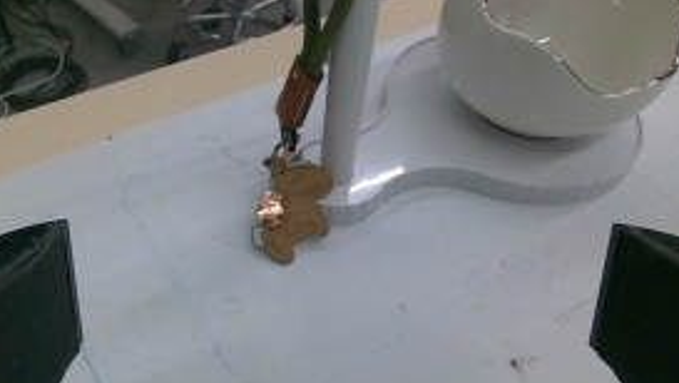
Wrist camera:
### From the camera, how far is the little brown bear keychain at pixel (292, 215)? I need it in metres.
0.288 m

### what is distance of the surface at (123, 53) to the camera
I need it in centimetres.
148.5 cm

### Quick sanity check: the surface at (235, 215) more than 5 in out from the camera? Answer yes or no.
Yes

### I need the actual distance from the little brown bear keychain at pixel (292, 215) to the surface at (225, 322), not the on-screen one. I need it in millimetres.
68 mm

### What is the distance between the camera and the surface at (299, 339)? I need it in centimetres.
25.2 cm

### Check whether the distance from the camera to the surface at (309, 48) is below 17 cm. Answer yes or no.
No

